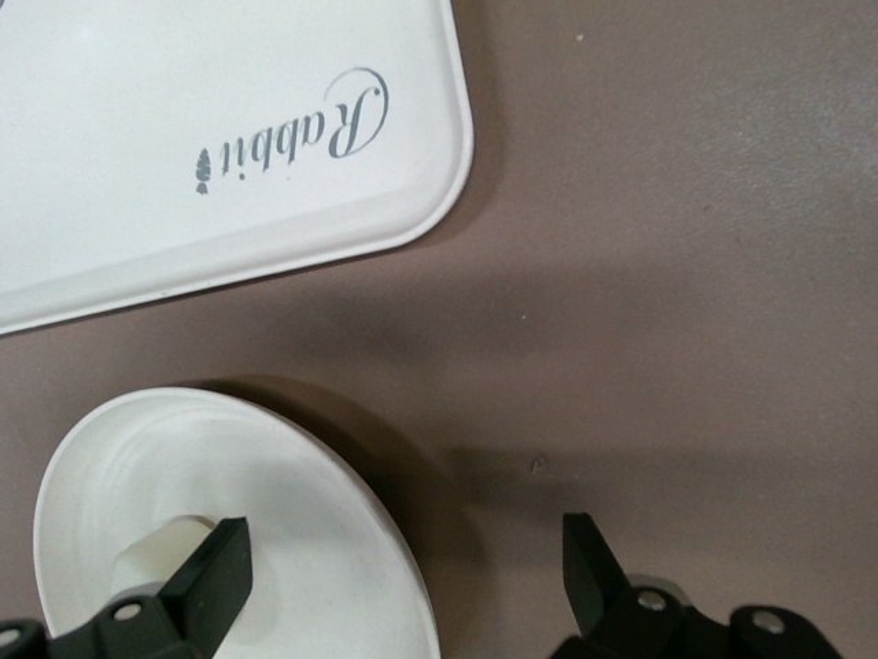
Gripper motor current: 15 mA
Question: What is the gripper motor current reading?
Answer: 15 mA

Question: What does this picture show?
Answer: It shows a robot gripper's black fingers over a brown surface with a round white object and part of a white tray-like item.

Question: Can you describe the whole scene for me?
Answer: A white, round-cornered, tray-like item with upside-down grey lettering lies on a brown surface. Below it is a round white dish-like object with a pale piece in it or on it. Two black gripper fingers reach in from the bottom edge.

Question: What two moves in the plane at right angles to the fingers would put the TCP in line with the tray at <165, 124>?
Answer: 99 millimetres left; 136 millimetres up

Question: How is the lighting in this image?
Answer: The light is soft and somewhat dim, with shadows falling on the brown surface.

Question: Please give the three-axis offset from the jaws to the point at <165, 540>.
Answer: 108 millimetres left; 37 millimetres down; 60 millimetres forward

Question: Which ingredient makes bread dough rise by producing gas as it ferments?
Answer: Yeast

